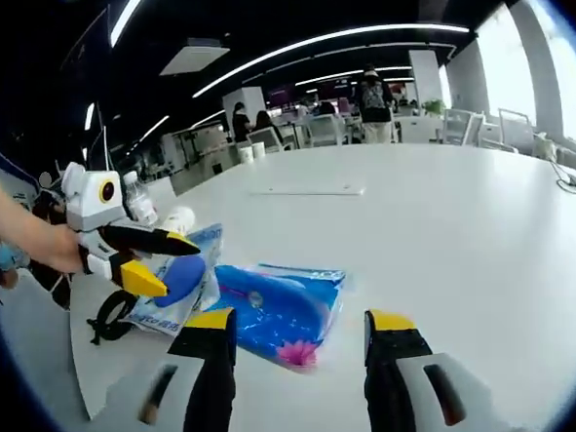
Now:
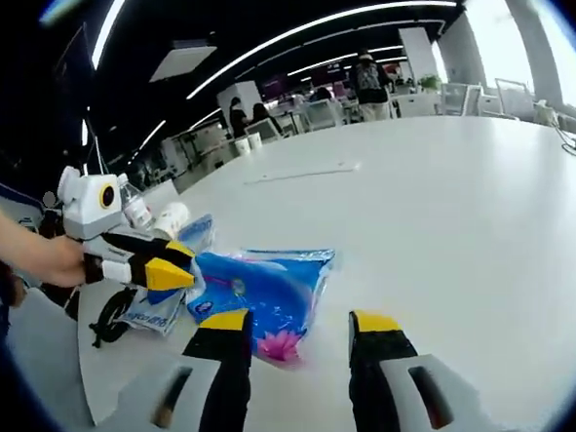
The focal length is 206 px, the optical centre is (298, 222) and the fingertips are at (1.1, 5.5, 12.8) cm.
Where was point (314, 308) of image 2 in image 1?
[331, 322]
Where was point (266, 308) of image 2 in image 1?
[283, 320]
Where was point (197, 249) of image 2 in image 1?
[206, 257]
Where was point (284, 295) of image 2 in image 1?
[300, 309]
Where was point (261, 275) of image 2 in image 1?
[281, 291]
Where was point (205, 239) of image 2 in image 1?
[215, 248]
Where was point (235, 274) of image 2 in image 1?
[254, 287]
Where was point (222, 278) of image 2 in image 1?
[241, 290]
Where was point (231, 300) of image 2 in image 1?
[248, 311]
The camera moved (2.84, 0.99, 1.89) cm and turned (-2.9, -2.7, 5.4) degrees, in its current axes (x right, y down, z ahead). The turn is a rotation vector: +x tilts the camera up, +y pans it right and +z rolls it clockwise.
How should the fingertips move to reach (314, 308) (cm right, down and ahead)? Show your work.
Match in image 1: (331, 322)
Lens distortion: small
Without the rotation = (331, 322) rotated by (2.9, 2.7, -5.4) degrees = (349, 306)
Disparity in x = 349 - 314 = 35 px
Pixels from centre = 349 - 298 = 51 px
Depth = (focal length · move right - pixels from centre · move ahead) / disparity = (206 · 2.84 - 51 · 1.89) / 35 = (585.04 - 96.39) / 35 = 488.65 / 35 = 14.0 cm
Right of the camera ≈ 1.1 cm
Down from the camera ≈ 6.2 cm
Offset = (right, down, depth) - fingertips = (1.1, 6.2, 14.0) - (1.1, 5.5, 12.8) = (0.0, 0.7, 1.2) cm
Between the fingers? maybe
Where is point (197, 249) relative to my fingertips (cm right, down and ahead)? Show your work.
Match in image 1: (206, 257)
Lens distortion: too large to triangulate
Estimated depth ≈ 27.4 cm
Right of the camera ≈ -14.8 cm
Down from the camera ≈ 3.9 cm
Offset = (right, down, depth) - fingertips = (-14.8, 3.9, 27.4) - (1.1, 5.5, 12.8) = (-15.9, -1.6, 14.6) cm
Between the fingers? no
